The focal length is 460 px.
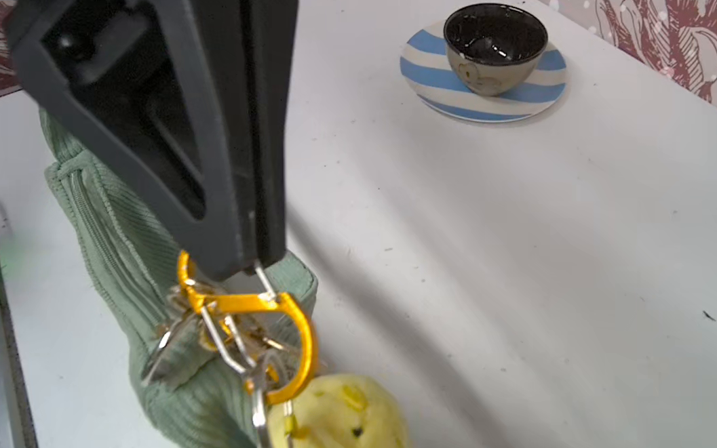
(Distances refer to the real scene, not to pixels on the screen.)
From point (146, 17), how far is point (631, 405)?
14.00 inches

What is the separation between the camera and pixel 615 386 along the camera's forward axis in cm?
31.7

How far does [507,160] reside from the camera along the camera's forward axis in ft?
1.499

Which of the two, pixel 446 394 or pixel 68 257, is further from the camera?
pixel 68 257

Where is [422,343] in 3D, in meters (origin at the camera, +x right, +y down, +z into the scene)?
(0.051, 0.086, 0.347)

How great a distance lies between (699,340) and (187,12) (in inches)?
15.83

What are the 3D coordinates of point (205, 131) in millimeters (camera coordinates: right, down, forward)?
(-33, -19, 104)

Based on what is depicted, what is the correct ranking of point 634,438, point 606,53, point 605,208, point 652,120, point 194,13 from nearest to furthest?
point 194,13 → point 634,438 → point 605,208 → point 652,120 → point 606,53

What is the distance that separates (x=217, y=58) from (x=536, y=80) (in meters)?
0.501

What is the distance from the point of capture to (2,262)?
42.3cm

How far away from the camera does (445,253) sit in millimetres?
395

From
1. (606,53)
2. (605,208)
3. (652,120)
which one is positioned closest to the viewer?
(605,208)

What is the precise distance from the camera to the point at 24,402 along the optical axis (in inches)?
14.10

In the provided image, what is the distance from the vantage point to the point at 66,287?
1.320ft

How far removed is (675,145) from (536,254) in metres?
0.221

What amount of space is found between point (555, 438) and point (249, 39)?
30.7 cm

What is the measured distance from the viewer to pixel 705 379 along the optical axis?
12.38 inches

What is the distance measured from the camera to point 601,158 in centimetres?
45.2

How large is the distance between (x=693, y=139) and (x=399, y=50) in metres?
0.350

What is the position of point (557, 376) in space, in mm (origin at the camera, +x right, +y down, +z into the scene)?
(149, 106, 325)

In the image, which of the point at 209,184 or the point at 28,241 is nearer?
the point at 209,184

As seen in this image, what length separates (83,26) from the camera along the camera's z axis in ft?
0.378
